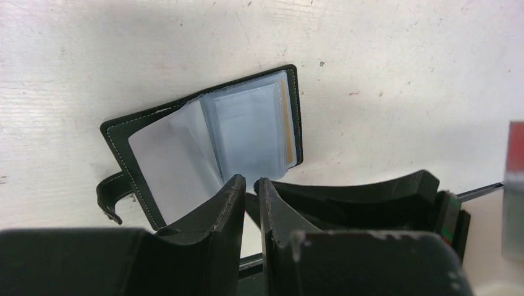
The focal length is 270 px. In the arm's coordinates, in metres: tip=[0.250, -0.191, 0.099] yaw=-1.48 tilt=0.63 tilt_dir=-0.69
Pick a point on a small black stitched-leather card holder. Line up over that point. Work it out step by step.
Small black stitched-leather card holder: pixel (222, 132)
Where the gripper would land: (209, 132)
Offset right in the image ≈ 0.010 m
Offset up in the image ≈ -0.002 m
Image right, in the arm's axes = (cos(yaw), sin(yaw)) = (cos(-1.48), sin(-1.48)) = (0.091, -0.996)
Image up, in the arm's axes = (-sin(yaw), cos(yaw)) = (0.996, 0.091)
Move = offset right · image right + offset up · image up = 0.010 · (0.091, -0.996) + (-0.002) · (0.996, 0.091) = (-0.001, -0.010) m
New position = tip + move = (0.250, -0.191) + (-0.001, -0.010) = (0.249, -0.201) m
Distance to move = √((-0.001)² + (-0.010)²) = 0.010 m
Already lined up (within 0.02 m)? 0.010 < 0.02, so yes
